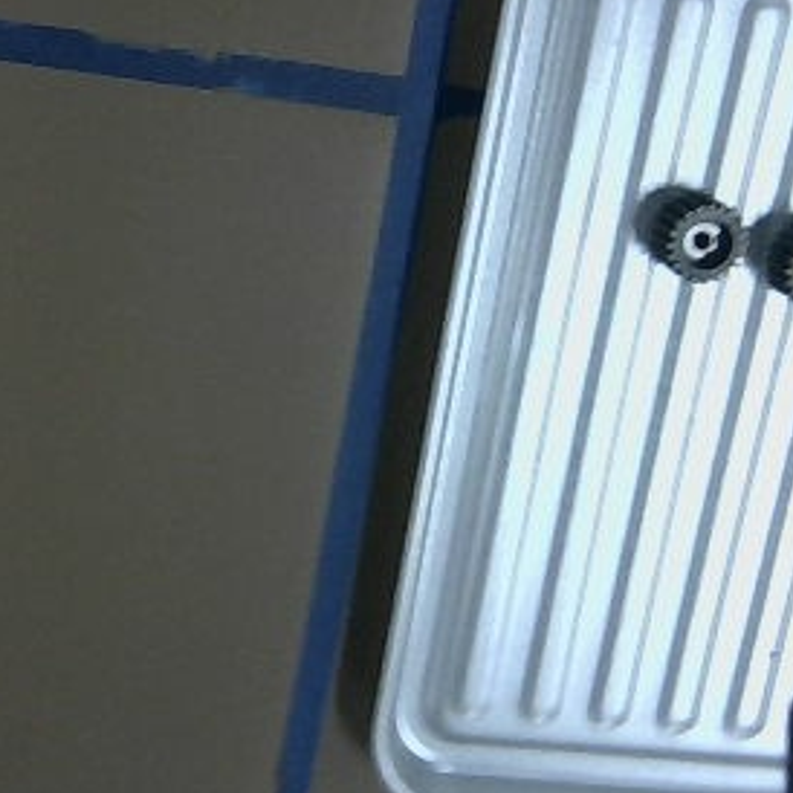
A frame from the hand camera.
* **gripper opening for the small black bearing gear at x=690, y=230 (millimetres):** 27
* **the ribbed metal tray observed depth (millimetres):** 363
